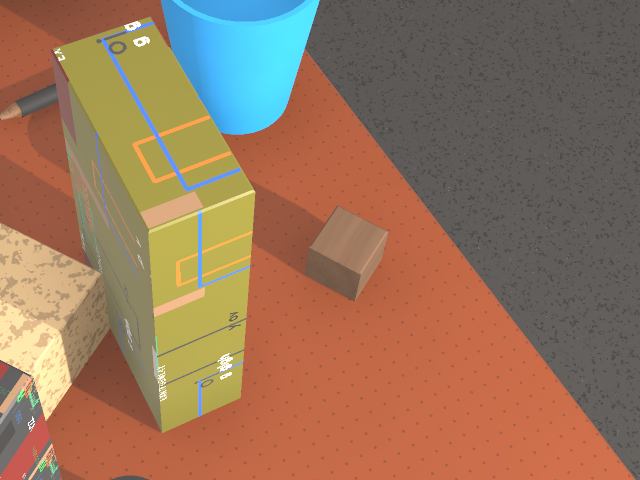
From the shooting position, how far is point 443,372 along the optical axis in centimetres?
60.2

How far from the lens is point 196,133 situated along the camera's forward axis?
0.440 meters

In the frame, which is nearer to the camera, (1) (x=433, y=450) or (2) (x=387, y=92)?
(1) (x=433, y=450)

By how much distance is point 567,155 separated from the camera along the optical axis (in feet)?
5.007

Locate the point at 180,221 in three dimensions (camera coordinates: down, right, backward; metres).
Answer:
(-0.007, -0.049, -0.421)

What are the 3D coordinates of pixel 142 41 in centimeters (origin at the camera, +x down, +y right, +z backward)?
(-7.6, -6.8, -46.1)

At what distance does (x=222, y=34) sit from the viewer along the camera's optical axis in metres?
0.579

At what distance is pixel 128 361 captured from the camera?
58.4 centimetres

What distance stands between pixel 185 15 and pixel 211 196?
18.0cm

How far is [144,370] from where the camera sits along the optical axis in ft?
1.796

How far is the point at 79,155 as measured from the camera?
1.596 ft

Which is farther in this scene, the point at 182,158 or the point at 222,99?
the point at 222,99

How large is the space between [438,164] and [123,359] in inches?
37.61

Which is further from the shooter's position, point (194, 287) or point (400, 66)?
point (400, 66)

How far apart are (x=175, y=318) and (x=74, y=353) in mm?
105

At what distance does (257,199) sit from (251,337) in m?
0.083

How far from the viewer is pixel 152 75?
45.3cm
